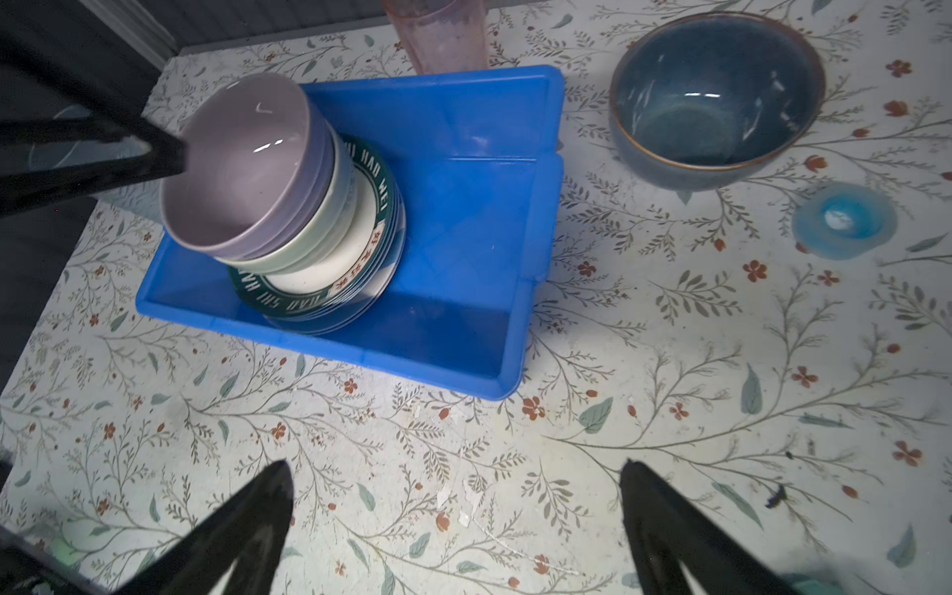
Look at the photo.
Tell me the sideways offset of the teal tape roll at (844, 218) relative to the end effector.
11.8 inches to the right
In the photo, does the green lettered plate at (381, 227) appear to the left of the hand? (Y/N)
Y
Where is the pale green bowl at (319, 232) relative to my fingertips, in my own frame?
4.6 inches to the left / 0.0 inches up / 8.5 inches forward
How far is the green lettered plate at (381, 227) beyond where the jaws currently end, along the gripper axis?
10.1 inches
Operator check: the grey-blue bowl at (715, 98) left or right of TCP?
Right
